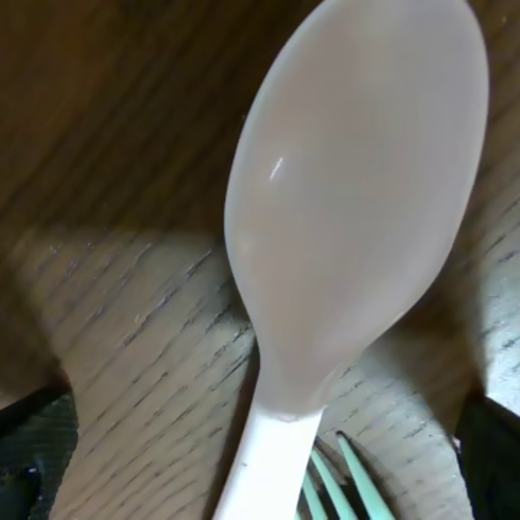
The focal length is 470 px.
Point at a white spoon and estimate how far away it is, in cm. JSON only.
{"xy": [358, 152], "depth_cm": 6.2}
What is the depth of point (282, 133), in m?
0.062
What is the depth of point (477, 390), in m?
0.091
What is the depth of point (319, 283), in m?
0.070
